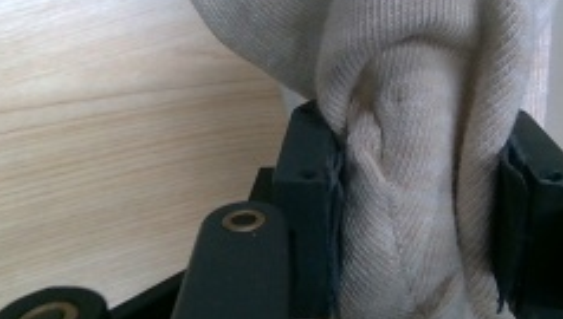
**How far away from the viewer does the beige knitted sock @ column 410, row 64 sit? No need to be exact. Use a full sentence.**
The camera sees the beige knitted sock @ column 410, row 64 at a depth of 86 mm.

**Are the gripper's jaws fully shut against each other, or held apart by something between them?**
Held apart, around fabric

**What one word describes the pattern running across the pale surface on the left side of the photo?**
Woodgrain

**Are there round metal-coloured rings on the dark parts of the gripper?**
Yes, there are

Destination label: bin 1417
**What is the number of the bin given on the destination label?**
Bin 1417

